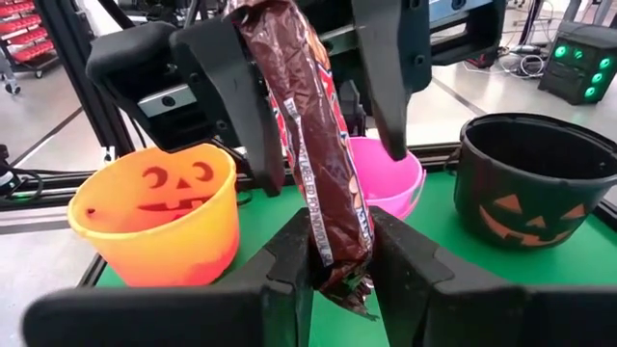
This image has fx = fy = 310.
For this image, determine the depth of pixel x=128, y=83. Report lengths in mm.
146 mm
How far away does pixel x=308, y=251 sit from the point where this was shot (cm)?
8 cm
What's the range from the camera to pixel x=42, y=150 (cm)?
251 cm
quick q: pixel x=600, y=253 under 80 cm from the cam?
yes
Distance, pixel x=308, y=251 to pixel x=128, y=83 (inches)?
5 in
